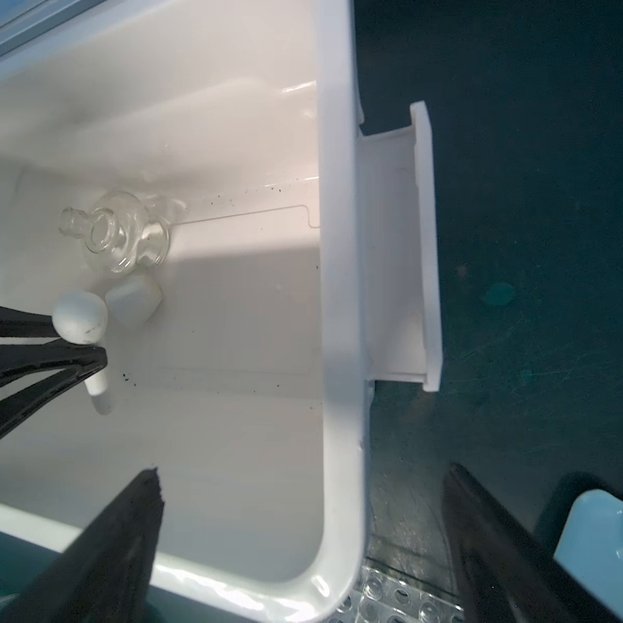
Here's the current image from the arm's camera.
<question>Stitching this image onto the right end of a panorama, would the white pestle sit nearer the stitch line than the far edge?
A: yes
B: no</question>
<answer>A: yes</answer>
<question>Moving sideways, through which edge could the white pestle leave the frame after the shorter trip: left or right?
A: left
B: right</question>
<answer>A: left</answer>
